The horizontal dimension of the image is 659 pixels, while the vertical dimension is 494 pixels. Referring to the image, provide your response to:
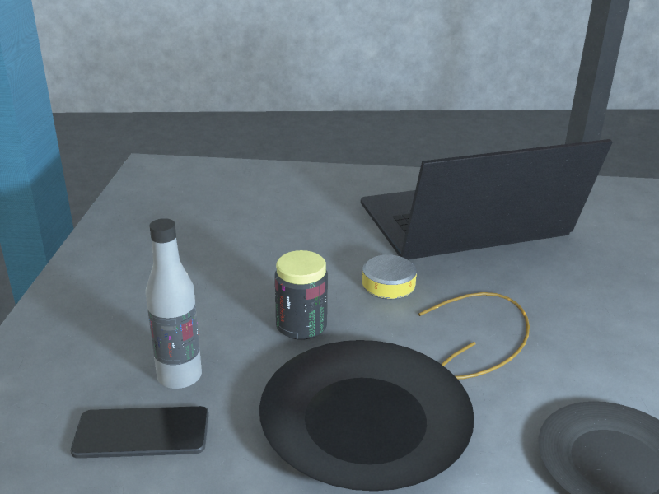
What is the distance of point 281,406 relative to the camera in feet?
3.080

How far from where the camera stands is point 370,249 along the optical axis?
51.01 inches

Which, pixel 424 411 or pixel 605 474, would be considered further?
pixel 424 411

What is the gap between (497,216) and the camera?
1255 millimetres

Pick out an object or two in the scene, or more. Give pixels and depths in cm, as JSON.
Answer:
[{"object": "bottle", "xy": [171, 311], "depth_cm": 92.2}, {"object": "can", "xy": [389, 277], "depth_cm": 115.9}]

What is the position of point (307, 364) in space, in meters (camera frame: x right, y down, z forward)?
(-0.029, 0.158, 1.004)

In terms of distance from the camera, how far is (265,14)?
4.056 metres

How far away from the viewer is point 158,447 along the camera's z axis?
88.5 centimetres

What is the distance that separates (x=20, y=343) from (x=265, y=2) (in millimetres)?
3302

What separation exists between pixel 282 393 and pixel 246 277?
0.991 feet

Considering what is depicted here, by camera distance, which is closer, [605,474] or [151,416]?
[605,474]

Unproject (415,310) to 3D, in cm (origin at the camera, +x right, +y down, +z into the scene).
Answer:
(13.2, 9.8, 114.3)

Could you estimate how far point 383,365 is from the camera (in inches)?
39.94

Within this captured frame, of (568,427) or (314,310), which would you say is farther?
(314,310)

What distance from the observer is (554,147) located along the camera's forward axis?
1.175 metres

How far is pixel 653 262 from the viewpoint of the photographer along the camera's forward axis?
4.183 ft

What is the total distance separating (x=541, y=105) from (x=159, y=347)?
388.6 centimetres

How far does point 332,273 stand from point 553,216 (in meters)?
0.403
